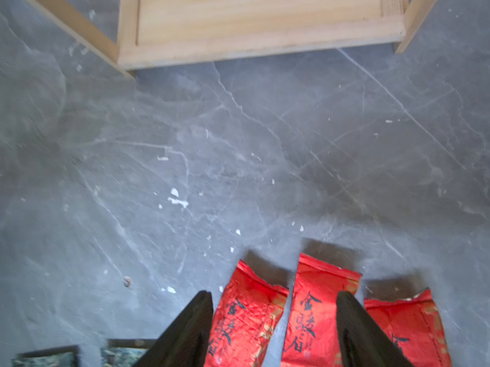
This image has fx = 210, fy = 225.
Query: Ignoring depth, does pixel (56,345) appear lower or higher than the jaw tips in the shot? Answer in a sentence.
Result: Pixel (56,345) is lower in the shot.
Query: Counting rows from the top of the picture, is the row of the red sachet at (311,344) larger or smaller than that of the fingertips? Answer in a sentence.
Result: The row number is larger for the red sachet at (311,344).
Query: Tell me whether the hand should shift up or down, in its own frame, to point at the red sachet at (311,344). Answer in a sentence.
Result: The gripper should go down.
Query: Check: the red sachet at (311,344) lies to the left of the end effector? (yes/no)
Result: no
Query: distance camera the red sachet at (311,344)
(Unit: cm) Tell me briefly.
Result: 18.1 cm.
